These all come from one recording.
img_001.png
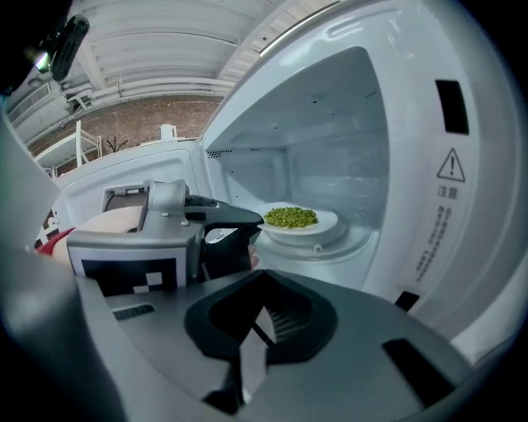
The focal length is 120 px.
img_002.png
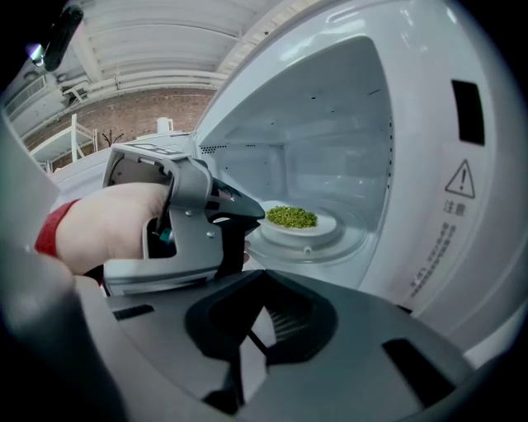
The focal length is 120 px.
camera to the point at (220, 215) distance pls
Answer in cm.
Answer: Depth: 12.3 cm.
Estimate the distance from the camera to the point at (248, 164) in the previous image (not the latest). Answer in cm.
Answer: The camera is 28.4 cm from the point at (248, 164) in the previous image (not the latest).
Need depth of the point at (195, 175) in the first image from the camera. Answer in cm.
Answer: That's 22.1 cm.
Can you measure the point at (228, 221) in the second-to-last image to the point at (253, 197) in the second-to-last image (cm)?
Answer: I get 19.0 cm.
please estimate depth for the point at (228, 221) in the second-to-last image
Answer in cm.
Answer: Roughly 12.6 cm.
